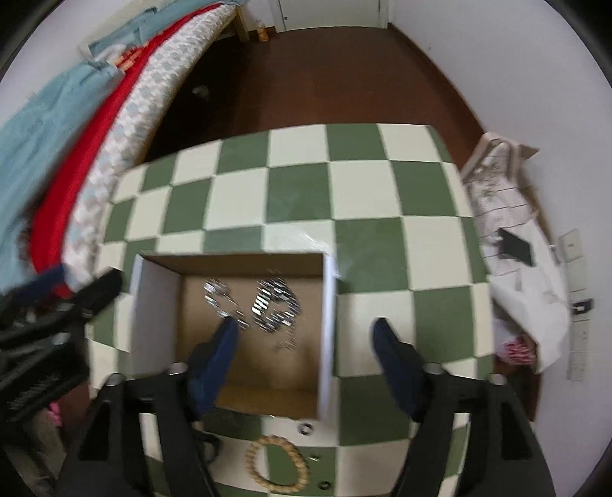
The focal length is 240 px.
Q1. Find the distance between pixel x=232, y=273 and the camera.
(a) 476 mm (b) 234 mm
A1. b

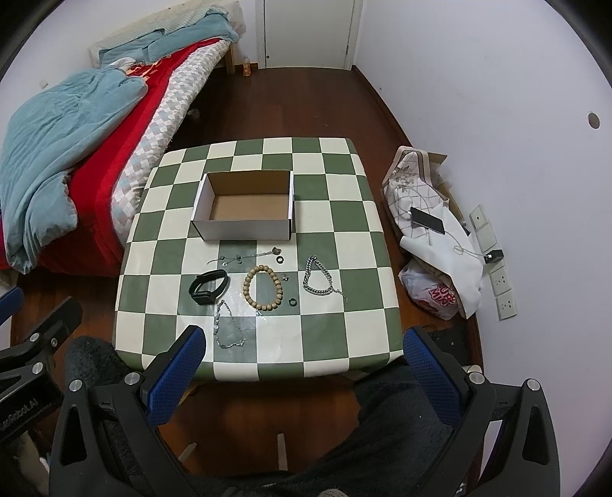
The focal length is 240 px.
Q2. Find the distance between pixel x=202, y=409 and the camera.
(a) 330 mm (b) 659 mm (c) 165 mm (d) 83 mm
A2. b

